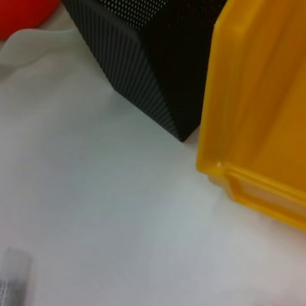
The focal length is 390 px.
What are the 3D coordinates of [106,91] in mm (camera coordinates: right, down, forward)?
(-34, -45, 290)

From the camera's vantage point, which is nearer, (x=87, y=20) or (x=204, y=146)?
(x=204, y=146)

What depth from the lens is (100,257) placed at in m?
0.242

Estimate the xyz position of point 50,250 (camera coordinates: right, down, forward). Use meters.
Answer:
(-0.064, 0.061, 0.251)

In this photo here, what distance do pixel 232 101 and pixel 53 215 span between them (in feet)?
0.494

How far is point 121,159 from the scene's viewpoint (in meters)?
0.266

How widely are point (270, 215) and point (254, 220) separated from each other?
30 mm

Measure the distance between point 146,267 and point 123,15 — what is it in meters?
0.142

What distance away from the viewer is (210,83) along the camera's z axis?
0.155 meters

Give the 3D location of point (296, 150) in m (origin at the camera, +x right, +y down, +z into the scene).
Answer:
(0.089, -0.002, 0.239)

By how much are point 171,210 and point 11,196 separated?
0.111 metres

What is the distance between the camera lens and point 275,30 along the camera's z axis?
182mm

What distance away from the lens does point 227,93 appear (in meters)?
0.161

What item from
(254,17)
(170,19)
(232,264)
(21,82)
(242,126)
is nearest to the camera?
(254,17)

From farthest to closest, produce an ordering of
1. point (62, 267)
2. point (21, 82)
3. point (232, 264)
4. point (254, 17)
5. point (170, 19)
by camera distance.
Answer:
point (21, 82), point (62, 267), point (232, 264), point (170, 19), point (254, 17)

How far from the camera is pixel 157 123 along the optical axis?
26.7 cm

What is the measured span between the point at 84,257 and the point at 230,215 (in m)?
0.094

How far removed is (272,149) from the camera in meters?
0.243

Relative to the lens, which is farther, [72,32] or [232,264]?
[72,32]

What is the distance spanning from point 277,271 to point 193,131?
0.102 m

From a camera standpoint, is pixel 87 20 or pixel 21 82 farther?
pixel 21 82

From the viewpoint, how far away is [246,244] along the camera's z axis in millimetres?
225

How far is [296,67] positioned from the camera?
25.6 cm
